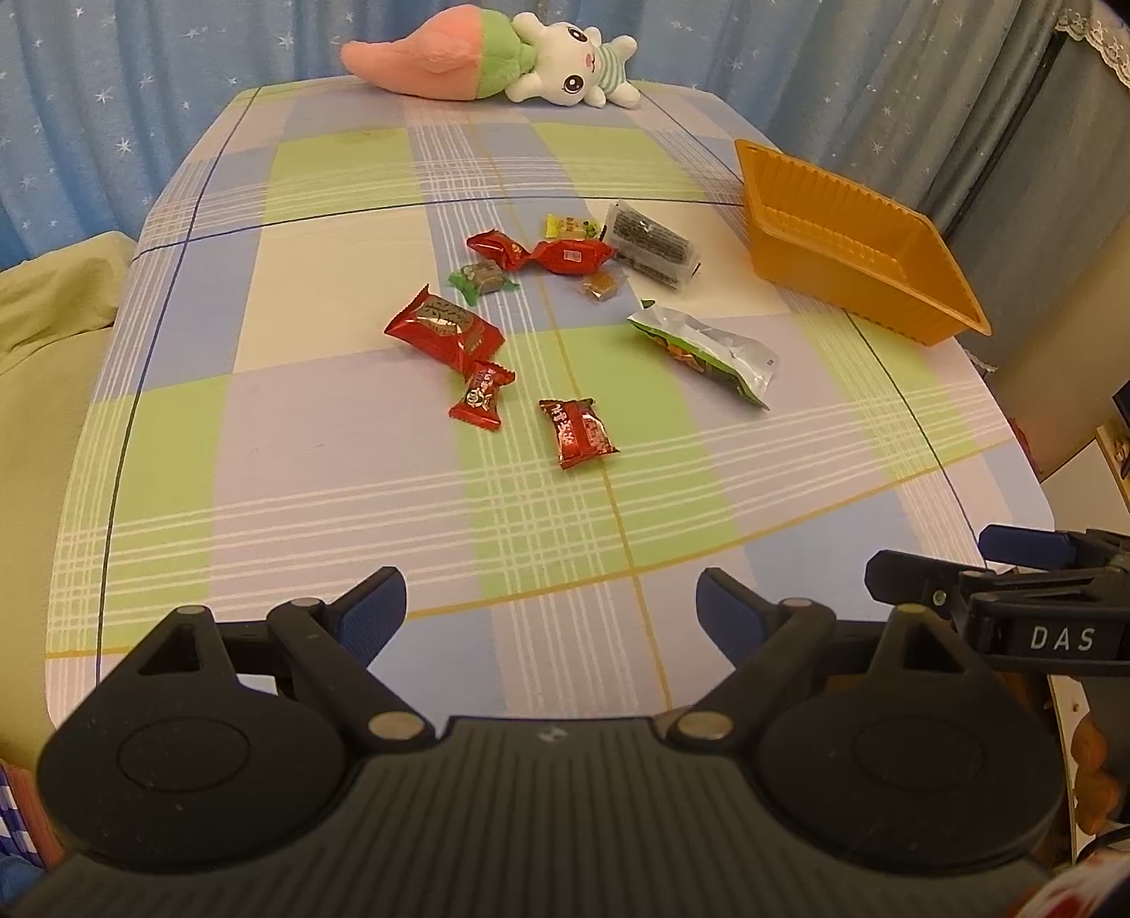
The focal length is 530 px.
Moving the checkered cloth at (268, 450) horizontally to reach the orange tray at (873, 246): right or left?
right
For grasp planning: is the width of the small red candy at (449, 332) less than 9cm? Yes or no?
yes
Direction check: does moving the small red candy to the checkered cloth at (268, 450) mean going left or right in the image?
left
